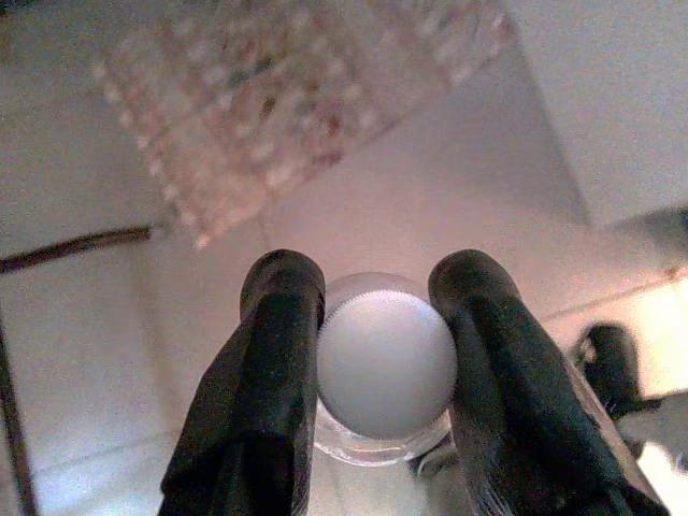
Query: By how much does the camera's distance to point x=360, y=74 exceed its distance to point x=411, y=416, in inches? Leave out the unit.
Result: 24.8
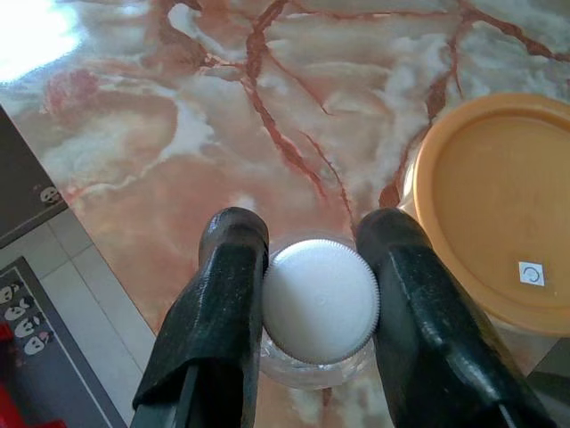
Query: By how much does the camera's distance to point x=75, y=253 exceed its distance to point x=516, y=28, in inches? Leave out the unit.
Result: 25.3
